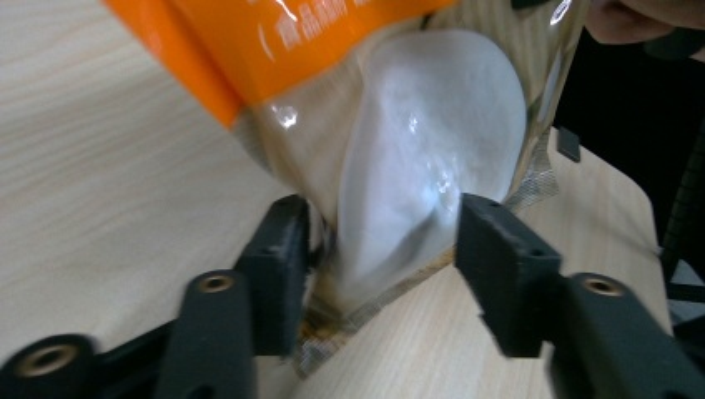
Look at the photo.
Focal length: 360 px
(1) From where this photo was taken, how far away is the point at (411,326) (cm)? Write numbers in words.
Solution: Fifteen centimetres
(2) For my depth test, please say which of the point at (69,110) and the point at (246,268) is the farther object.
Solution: The point at (69,110)
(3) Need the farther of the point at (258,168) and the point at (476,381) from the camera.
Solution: The point at (258,168)
